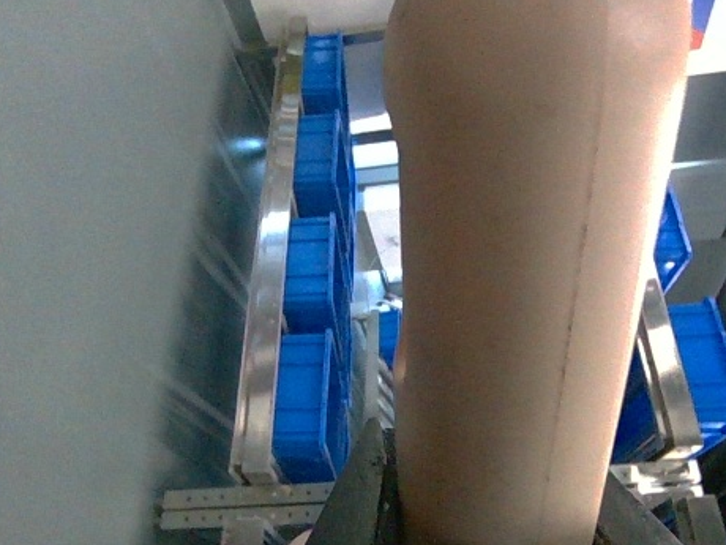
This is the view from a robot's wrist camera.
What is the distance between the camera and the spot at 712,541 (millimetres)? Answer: 1383
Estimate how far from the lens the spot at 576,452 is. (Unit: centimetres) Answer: 7
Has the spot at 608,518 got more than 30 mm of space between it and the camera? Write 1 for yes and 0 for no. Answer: 1
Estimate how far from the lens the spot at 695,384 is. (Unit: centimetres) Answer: 156
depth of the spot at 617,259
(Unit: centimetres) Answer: 6
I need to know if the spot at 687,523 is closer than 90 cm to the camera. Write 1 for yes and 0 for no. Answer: 0
